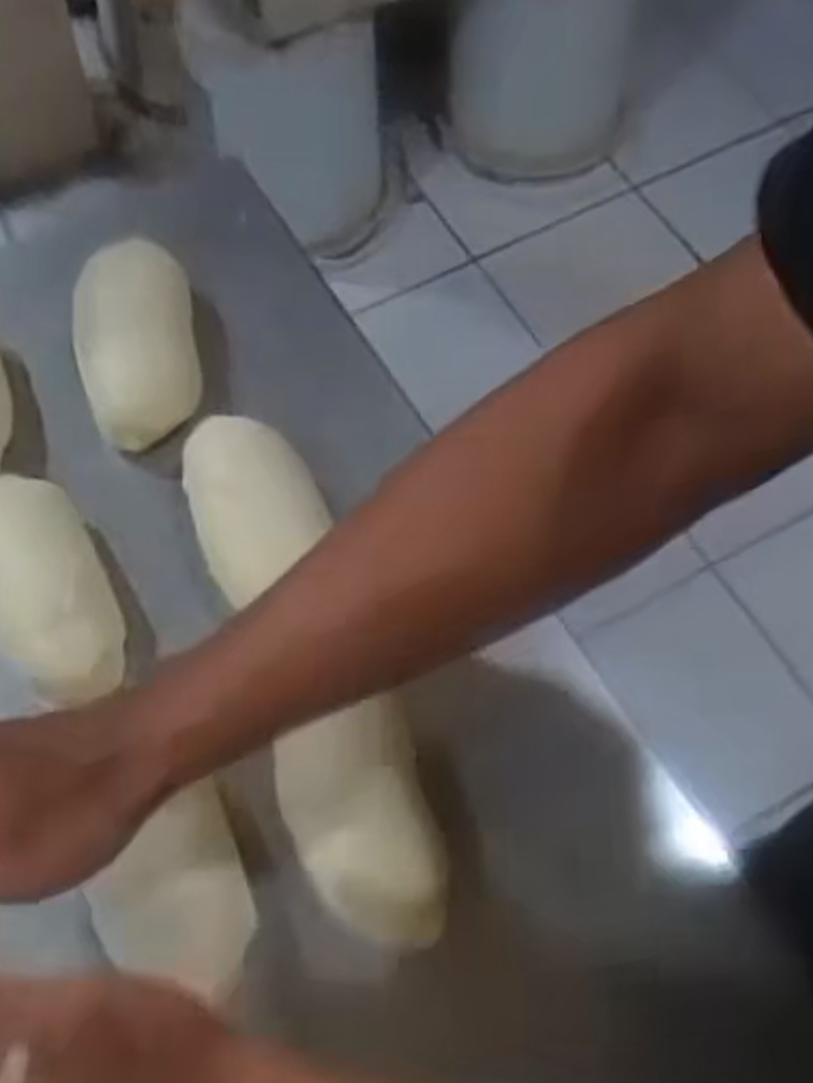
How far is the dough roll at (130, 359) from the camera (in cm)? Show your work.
Endpoints: (118, 241), (146, 450)
True size ≈ 12.7 cm
Size in pixels = sqrt((146 - 118)^2 + (450 - 241)^2) = 211 px
Focal length ≈ 1230 px
Depth = focal length * true size / size in pixels = 1230 * 12.7 / 211 = 74.0 cm
